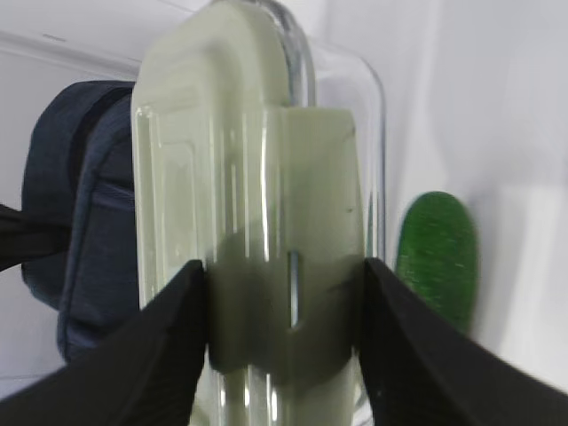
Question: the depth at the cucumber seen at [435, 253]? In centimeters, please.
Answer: About 23.5 cm.

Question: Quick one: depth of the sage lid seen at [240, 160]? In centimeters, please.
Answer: About 9.9 cm.

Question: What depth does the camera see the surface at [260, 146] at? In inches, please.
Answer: About 3.7 in.

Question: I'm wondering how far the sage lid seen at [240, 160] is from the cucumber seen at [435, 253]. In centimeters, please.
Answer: About 16.9 cm.

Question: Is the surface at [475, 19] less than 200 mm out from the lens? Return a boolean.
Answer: False

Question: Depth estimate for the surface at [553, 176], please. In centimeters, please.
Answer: About 21.9 cm.

